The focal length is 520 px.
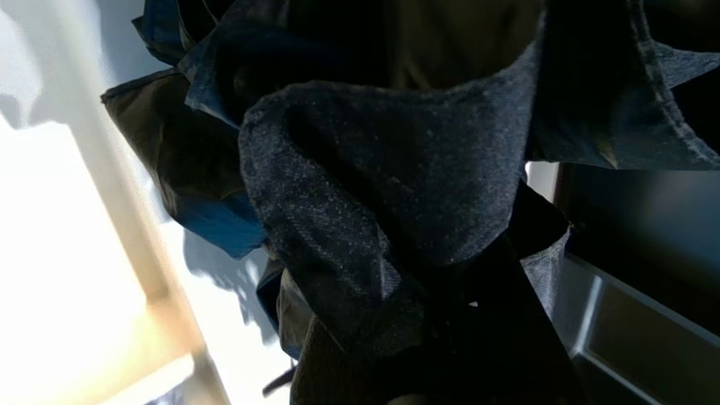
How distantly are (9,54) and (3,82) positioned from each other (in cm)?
1.5

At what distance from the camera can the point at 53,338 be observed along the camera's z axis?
33.9 centimetres

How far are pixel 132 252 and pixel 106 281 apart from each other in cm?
2.5

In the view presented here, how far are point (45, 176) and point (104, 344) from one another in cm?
13.1

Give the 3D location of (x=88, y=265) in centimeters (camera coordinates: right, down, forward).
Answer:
(-17.5, 4.0, 33.2)

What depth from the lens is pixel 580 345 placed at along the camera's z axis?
72.9 centimetres

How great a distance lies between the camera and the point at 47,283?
32.1 centimetres

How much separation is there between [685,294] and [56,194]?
19.72 inches

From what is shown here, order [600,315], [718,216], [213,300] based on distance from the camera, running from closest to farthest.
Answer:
[213,300]
[718,216]
[600,315]

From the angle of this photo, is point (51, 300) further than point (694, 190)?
No

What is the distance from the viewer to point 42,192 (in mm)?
294

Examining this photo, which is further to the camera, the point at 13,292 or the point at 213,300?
the point at 13,292

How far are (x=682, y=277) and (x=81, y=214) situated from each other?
48.2 cm

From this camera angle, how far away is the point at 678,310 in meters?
0.466

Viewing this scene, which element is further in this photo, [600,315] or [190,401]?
[600,315]

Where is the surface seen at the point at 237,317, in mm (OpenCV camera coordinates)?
(-59, 55, 250)

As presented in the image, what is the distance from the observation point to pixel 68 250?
1.049 ft

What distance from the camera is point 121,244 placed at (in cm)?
34.0

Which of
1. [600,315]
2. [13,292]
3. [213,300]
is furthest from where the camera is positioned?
[600,315]

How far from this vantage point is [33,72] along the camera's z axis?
0.263 metres

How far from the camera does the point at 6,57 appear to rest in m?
0.252

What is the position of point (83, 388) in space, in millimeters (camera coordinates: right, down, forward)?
(-178, 119, 336)
